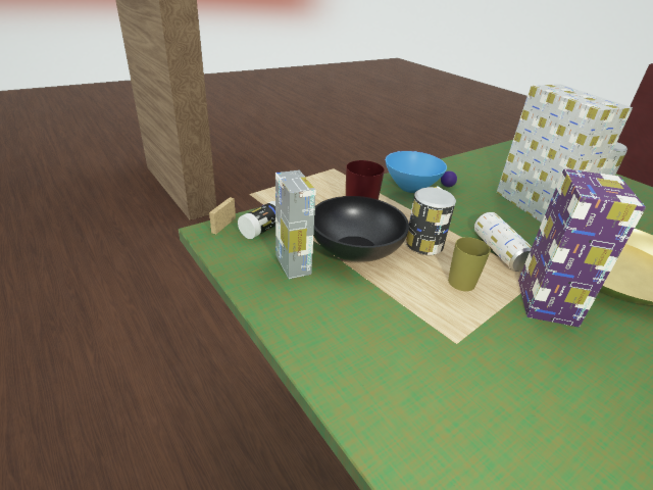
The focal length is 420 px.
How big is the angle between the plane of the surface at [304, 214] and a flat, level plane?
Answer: 90 degrees
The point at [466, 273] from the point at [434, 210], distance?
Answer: 12.4 cm
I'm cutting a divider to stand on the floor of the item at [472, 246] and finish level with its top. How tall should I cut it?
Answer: 7.1 cm
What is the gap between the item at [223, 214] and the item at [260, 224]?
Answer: 3.6 cm
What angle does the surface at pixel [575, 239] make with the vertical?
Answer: 0 degrees
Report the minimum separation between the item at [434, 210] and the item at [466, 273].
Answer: 5.4 cm
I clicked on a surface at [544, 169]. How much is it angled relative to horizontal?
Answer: 90 degrees
